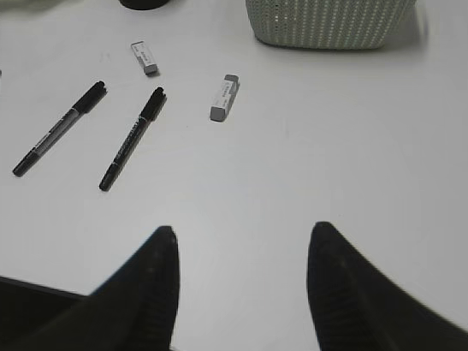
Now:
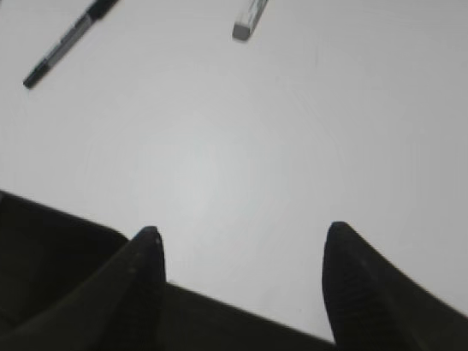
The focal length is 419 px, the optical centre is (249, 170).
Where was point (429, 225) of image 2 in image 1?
[406, 269]
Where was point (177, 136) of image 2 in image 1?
[165, 208]
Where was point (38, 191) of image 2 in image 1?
[28, 272]
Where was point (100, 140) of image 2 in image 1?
[90, 218]
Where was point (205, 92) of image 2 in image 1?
[188, 167]
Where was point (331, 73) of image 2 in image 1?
[299, 143]
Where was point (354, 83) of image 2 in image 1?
[320, 150]
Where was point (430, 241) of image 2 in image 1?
[410, 284]
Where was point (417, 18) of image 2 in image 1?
[366, 95]
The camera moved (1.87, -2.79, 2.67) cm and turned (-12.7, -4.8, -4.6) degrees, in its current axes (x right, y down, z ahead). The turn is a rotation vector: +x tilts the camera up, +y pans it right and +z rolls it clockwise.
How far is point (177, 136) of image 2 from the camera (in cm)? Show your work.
Match in image 1: (165, 208)
Lens distortion: small
Without the rotation = (165, 208) rotated by (12.7, 4.8, 4.6) degrees = (202, 109)
Disparity in y = 109 − 136 = -27 px
Pixels from centre = 109 − 170 = -61 px
Depth = (focal length × move down − pixels from centre × move ahead) / disparity = (419 × (-2.79) − (-61) × 2.67) / (-27) = (-1169.01 − (-162.87)) / (-27) = -1006.14 / (-27) = 37.3 cm
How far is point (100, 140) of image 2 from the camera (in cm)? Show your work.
Match in image 1: (90, 218)
Lens distortion: small
Without the rotation = (90, 218) rotated by (12.7, 4.8, 4.6) degrees = (129, 114)
Disparity in x = 129 − 100 = 29 px
Pixels from centre = 129 − 249 = -120 px
Depth = (focal length × move right − pixels from centre × move ahead) / disparity = (419 × 1.87 − (-120) × 2.67) / 29 = (783.53 − (-320.4)) / 29 = 1103.93 / 29 = 38.1 cm
